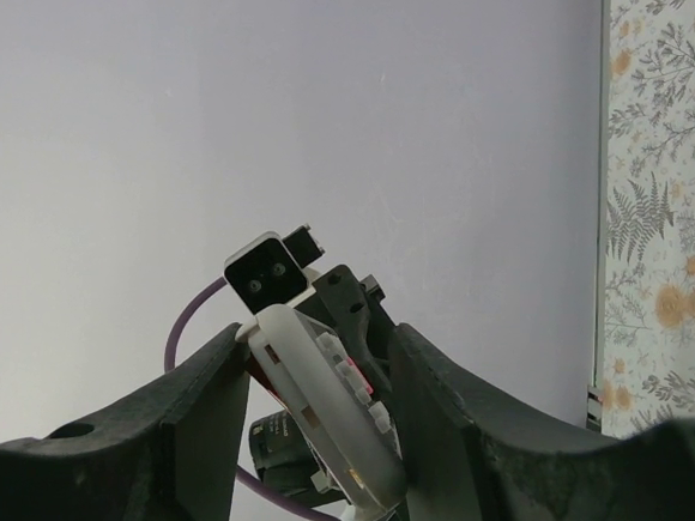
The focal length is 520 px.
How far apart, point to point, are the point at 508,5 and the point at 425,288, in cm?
42.3 centimeters
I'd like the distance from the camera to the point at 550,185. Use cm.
77.2 centimeters
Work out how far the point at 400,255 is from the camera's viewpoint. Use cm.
75.5 centimeters
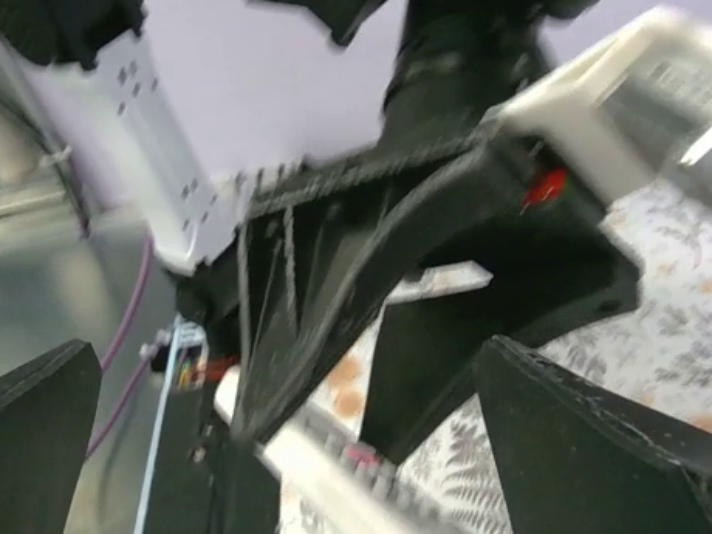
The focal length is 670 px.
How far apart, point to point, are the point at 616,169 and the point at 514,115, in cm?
3.5 centimeters
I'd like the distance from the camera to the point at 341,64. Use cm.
81.5 centimeters
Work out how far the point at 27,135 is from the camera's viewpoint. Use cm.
100.9 centimeters
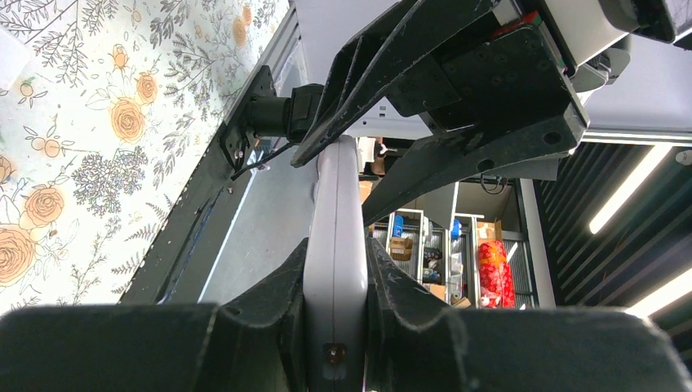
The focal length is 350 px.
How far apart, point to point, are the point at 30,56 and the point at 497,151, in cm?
30.3 centimeters
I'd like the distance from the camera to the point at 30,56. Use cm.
23.4 centimeters
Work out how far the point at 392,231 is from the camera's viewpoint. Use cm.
456.5 centimeters
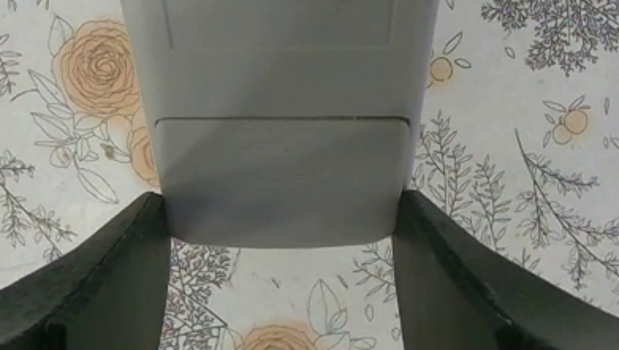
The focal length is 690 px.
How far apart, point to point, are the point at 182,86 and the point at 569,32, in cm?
20.5 centimeters
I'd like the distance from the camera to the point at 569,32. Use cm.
27.5 centimeters
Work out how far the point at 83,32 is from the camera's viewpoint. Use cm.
26.6 centimeters
